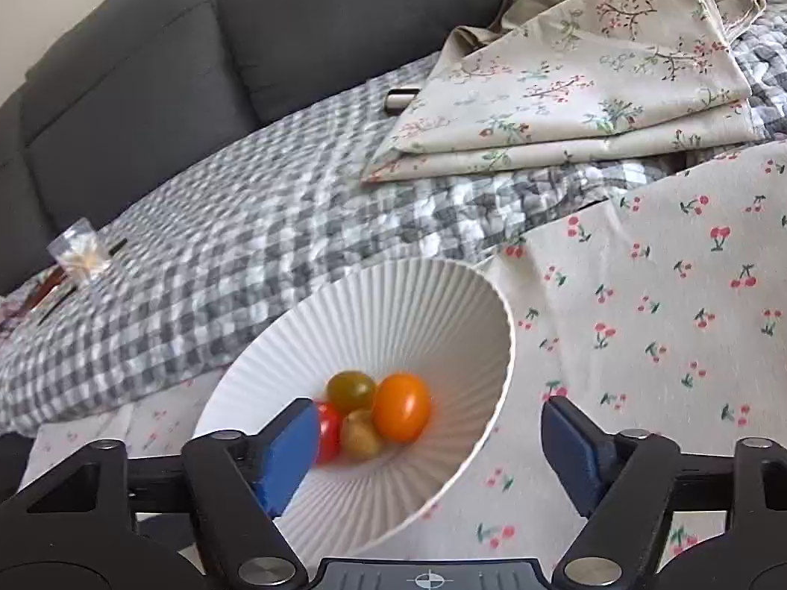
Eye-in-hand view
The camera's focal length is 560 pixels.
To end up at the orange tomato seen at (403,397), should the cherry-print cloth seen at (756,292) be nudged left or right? left
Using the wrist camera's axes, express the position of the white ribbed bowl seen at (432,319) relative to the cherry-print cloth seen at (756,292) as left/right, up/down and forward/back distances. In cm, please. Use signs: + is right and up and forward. (-16.4, -1.8, 8.9)
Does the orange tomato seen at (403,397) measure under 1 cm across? nope
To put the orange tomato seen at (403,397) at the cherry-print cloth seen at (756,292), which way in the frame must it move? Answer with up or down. up
